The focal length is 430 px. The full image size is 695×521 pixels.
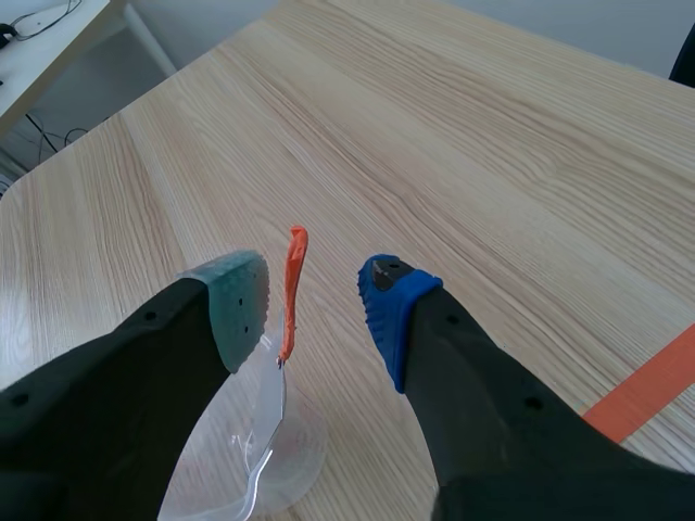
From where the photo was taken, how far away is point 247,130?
47.1 centimetres

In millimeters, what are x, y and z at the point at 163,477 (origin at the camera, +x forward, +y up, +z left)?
(81, -42, 37)

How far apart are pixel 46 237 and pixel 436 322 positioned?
54.5cm

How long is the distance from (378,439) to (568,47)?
37.7 cm

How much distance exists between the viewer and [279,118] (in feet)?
1.527

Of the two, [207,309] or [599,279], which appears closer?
[207,309]

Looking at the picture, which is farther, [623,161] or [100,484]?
[623,161]

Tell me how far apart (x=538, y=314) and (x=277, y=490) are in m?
0.190

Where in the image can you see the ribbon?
(289, 296)

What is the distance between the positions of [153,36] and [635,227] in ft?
3.770

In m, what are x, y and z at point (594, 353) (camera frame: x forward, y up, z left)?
(0.239, -0.054, -0.136)

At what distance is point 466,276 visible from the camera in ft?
0.956

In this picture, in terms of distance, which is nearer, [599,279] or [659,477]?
[659,477]

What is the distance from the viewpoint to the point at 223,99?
0.524 m

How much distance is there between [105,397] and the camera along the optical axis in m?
0.066

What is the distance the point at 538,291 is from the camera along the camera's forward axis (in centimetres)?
27.0

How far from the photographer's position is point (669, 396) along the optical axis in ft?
0.706

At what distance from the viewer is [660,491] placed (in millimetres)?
46
